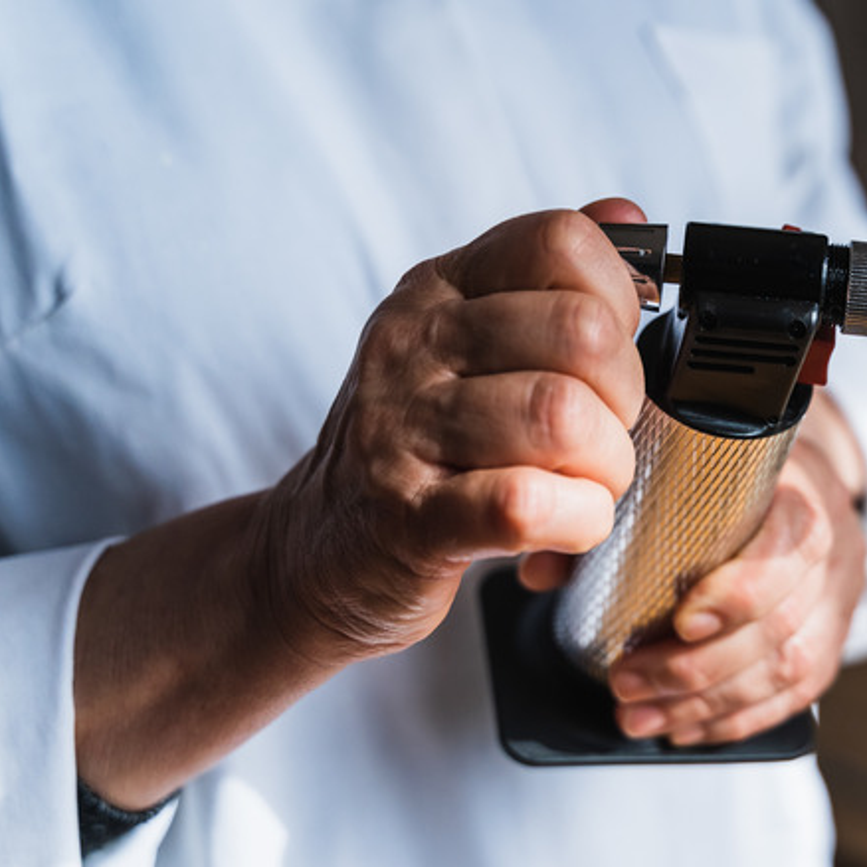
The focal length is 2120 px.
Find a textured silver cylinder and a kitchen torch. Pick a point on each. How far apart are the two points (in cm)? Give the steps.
Textured silver cylinder: at (666, 535), depth: about 53.3 cm
Kitchen torch: at (743, 444), depth: about 49.4 cm
Offset across the image: about 3.0 cm
Depth offset = 53.3 - 49.4 = 3.9 cm
Straight-line distance = sqrt(offset across the image^2 + depth offset^2) = sqrt(3.0^2 + 3.9^2) = 4.9 cm
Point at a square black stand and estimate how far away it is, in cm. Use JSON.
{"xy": [582, 703], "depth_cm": 59.3}
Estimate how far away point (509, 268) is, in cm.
45.2
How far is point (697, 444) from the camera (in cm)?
49.6
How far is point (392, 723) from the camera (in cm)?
61.4
